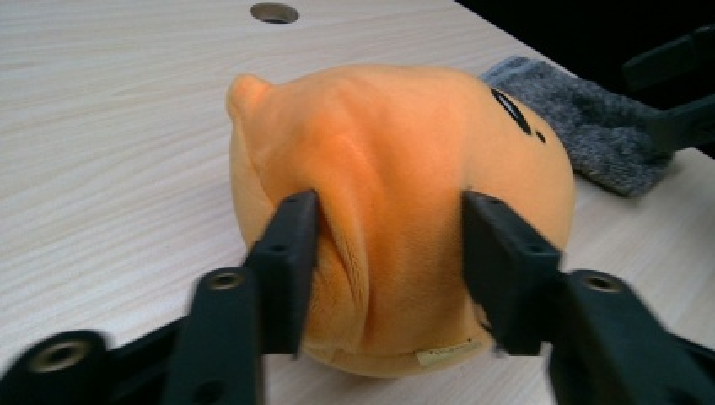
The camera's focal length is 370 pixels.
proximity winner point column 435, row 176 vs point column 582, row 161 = point column 435, row 176
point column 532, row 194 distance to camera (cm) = 11.1
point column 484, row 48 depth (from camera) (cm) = 40.8
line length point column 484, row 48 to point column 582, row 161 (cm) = 20.0
